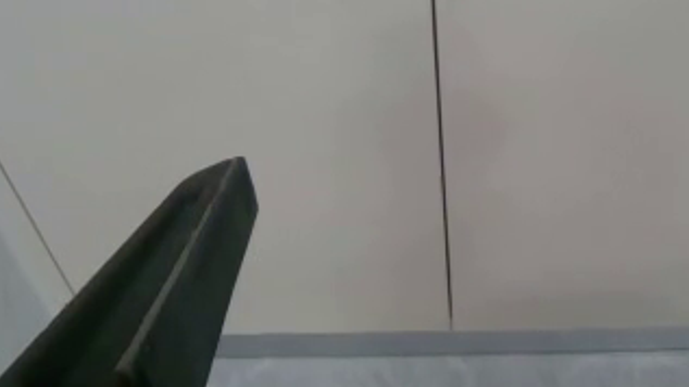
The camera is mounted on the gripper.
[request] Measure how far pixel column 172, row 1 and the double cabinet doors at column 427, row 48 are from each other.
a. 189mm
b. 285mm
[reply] a.
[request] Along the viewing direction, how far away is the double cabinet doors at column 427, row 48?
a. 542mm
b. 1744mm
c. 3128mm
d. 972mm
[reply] a.
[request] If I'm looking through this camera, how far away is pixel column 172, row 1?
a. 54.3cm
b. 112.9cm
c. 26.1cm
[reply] a.
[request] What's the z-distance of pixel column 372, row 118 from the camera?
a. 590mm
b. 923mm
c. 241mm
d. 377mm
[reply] a.
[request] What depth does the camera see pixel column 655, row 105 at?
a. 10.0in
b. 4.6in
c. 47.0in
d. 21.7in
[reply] d.
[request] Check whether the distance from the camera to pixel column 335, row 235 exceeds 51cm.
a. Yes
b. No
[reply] a.
